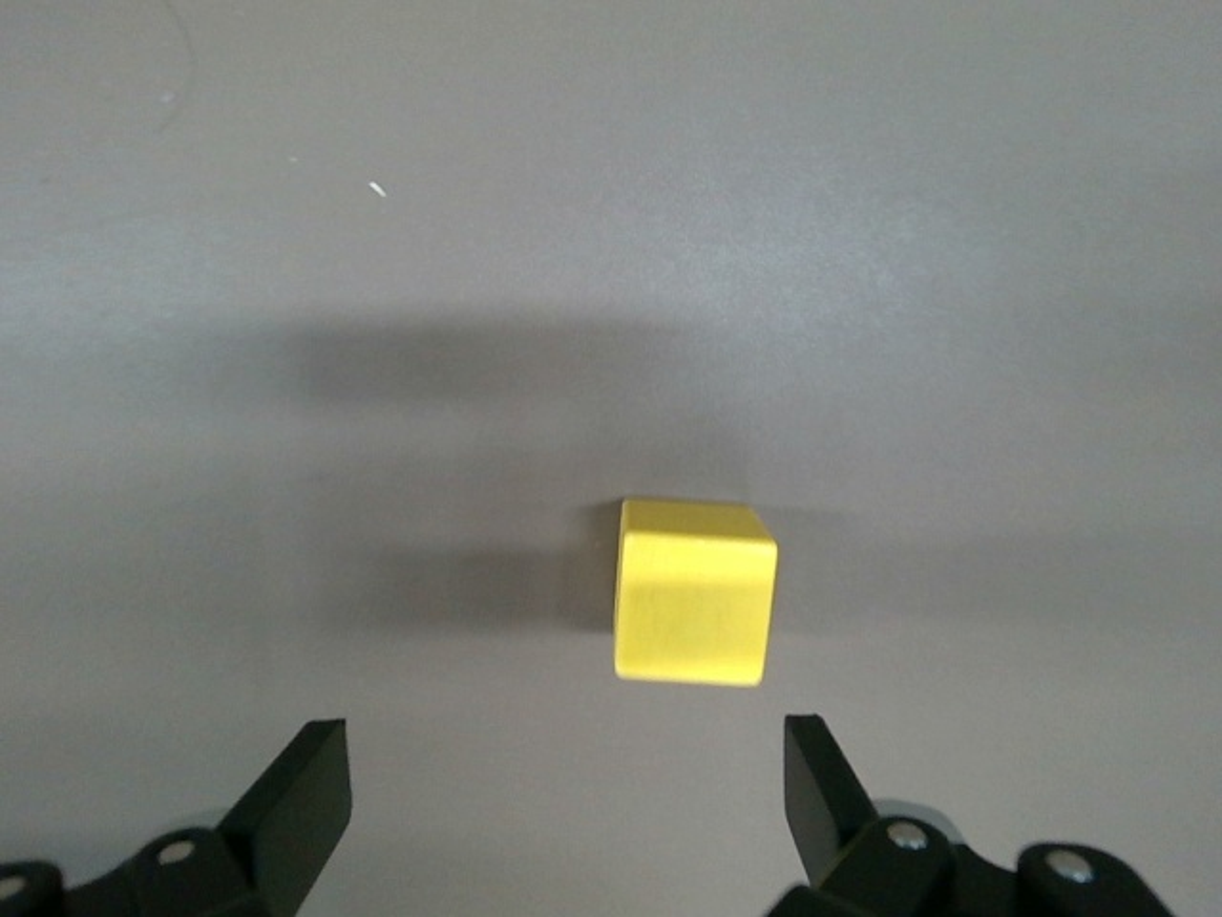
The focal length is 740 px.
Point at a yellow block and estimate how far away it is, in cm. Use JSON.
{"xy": [697, 562], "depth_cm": 23.5}
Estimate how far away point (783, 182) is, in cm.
26.0
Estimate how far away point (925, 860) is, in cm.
9.8
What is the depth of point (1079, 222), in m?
0.261
